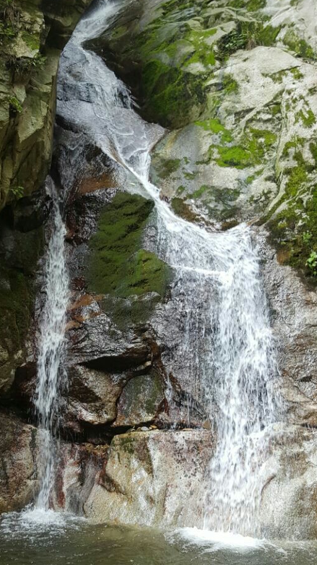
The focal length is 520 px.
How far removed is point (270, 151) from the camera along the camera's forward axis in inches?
391

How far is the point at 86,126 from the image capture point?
35.2 ft

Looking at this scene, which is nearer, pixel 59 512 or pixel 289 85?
pixel 59 512

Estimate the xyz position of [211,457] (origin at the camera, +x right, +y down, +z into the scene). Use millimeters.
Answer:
(683, 2259, 6643)

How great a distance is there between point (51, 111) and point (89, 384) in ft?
14.9

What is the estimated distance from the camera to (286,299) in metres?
7.73

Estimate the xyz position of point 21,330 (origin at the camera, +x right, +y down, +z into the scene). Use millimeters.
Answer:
(-2143, 747, 7986)

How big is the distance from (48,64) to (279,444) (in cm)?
695

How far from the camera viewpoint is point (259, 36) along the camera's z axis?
11523 mm

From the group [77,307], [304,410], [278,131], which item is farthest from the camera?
[278,131]

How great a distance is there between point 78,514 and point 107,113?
335 inches

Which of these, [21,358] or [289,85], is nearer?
[21,358]

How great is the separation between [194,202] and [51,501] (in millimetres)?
5652

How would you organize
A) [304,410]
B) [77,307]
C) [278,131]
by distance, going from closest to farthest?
1. [304,410]
2. [77,307]
3. [278,131]

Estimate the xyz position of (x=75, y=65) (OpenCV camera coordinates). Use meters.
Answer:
(-2.04, -5.30, 12.77)

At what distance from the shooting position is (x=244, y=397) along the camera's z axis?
7102 millimetres

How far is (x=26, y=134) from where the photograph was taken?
7559 mm

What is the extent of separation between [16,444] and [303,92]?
7.88 meters

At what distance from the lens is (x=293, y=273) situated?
7.94m

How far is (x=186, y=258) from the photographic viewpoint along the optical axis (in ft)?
27.7

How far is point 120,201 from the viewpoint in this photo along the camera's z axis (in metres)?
9.08

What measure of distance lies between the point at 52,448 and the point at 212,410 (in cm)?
238
